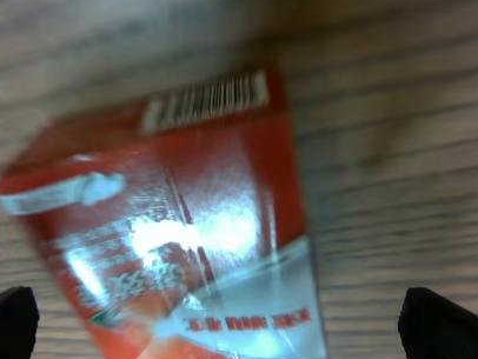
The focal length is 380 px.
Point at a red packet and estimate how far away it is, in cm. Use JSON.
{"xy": [150, 193], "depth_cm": 8.8}
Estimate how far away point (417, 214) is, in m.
0.12
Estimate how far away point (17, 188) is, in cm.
9.0
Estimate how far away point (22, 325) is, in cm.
9.0
